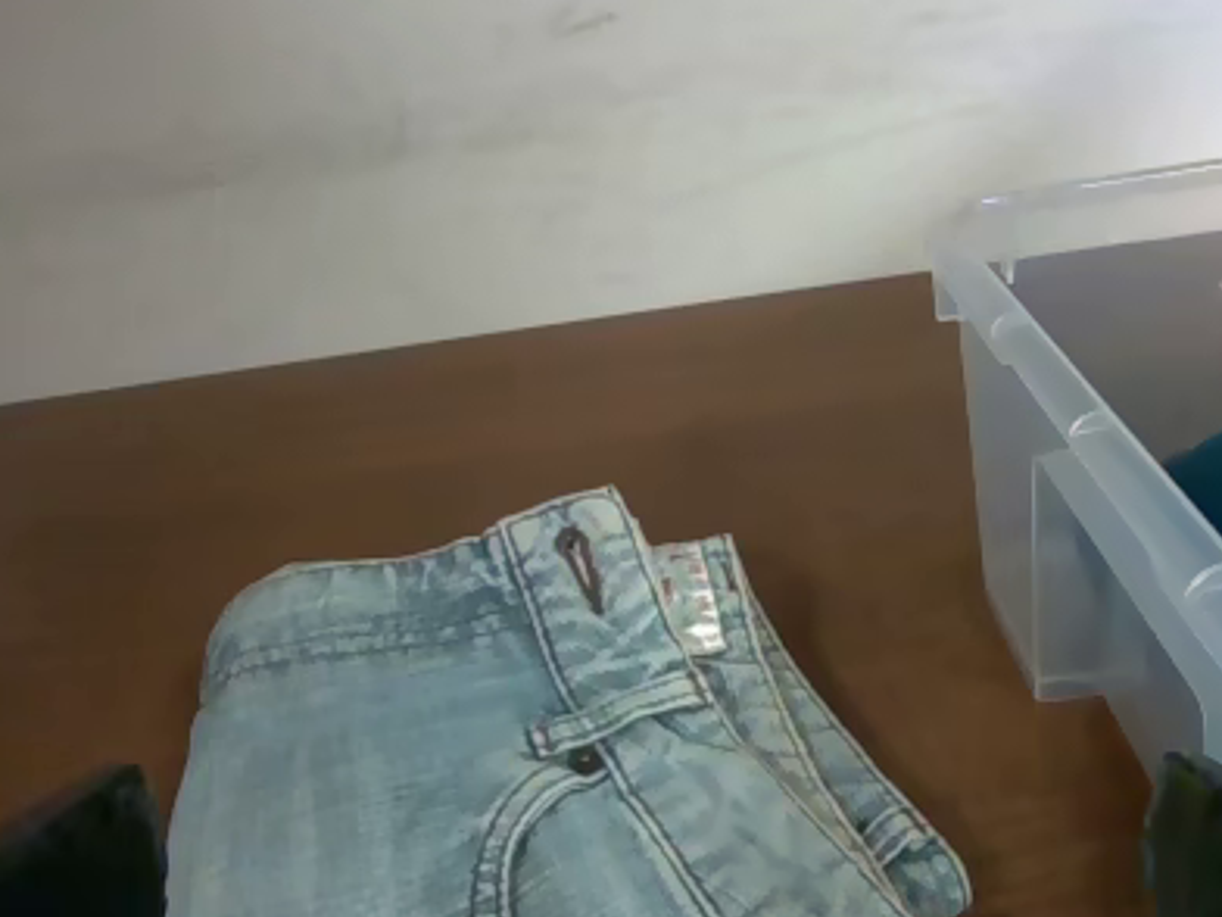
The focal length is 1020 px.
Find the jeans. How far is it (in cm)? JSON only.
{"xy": [537, 809], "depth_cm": 26.4}
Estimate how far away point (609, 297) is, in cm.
61.9
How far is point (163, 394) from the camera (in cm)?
63.5
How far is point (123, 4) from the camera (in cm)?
53.4
